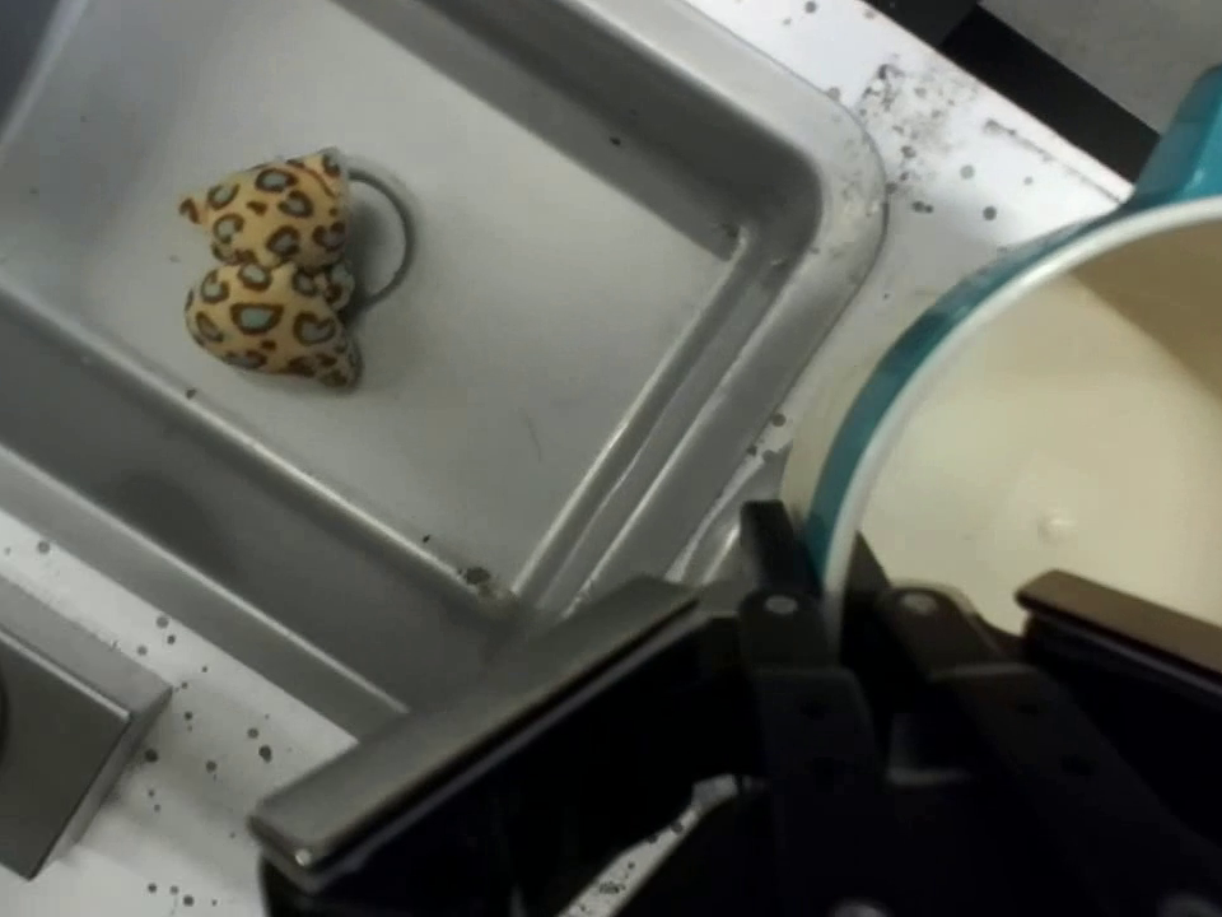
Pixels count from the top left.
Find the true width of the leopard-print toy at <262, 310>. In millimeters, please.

I'd estimate 30 millimeters.

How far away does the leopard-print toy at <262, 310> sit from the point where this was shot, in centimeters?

Close to 26 centimeters.

